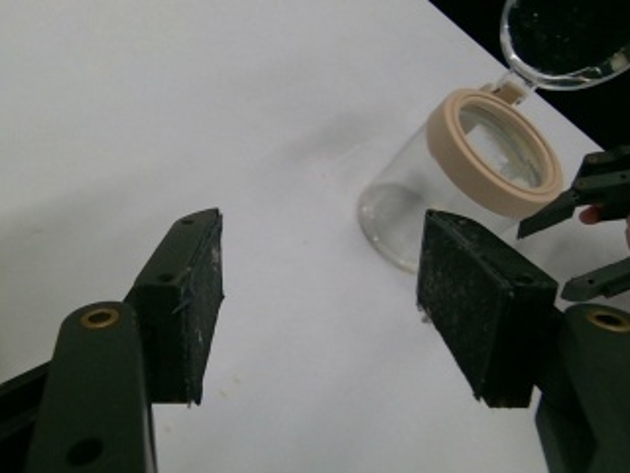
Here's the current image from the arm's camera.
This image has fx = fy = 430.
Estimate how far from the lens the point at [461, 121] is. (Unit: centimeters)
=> 25.1 centimetres.
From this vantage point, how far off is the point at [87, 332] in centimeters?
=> 6.4 centimetres.
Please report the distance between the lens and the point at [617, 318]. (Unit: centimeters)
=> 7.3 centimetres.
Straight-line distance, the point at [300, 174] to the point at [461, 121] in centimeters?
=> 10.5 centimetres.
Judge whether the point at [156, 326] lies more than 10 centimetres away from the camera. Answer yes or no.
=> No.
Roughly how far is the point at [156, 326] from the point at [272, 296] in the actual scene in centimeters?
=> 16.5 centimetres.
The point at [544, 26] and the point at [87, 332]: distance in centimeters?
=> 28.3 centimetres.
